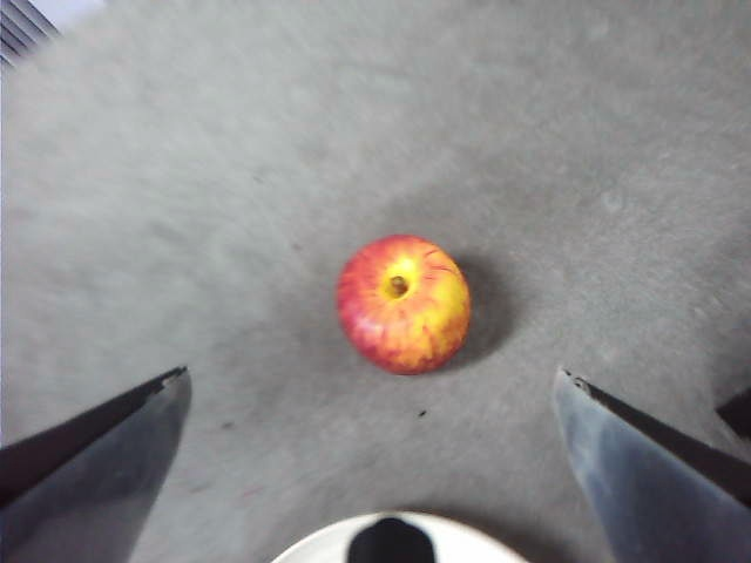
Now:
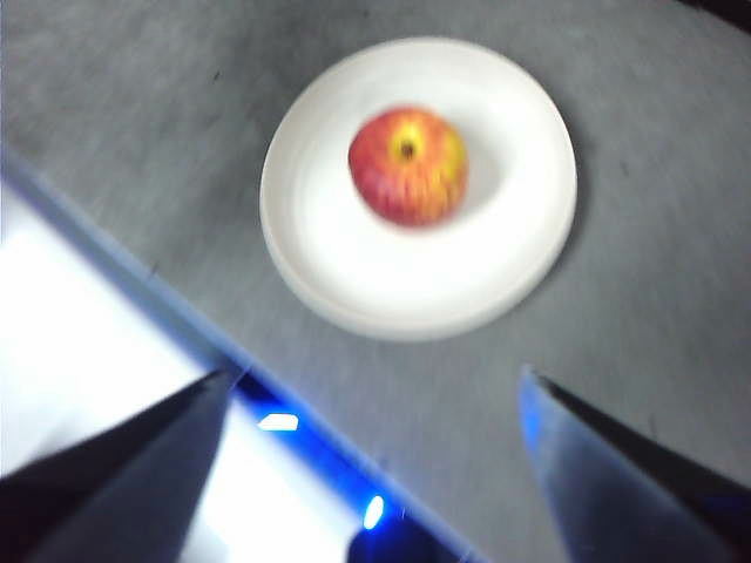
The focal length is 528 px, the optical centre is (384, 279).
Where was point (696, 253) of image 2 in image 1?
out of view
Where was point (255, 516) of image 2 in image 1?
out of view
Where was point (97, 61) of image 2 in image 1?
[115, 356]
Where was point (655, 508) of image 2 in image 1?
on the gripper
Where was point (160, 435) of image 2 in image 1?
on the gripper
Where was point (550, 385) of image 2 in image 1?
on the gripper
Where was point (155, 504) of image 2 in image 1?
on the gripper
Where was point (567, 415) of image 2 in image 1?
on the gripper
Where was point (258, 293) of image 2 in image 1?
out of view
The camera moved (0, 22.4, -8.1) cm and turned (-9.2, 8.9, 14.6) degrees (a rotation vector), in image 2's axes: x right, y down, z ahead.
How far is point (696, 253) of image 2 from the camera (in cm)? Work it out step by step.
Match in image 1: out of view, so can't triangulate
Depth ~ 31.6 cm
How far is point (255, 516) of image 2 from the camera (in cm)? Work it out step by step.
Match in image 1: out of view, so can't triangulate
Depth ~ 34.1 cm
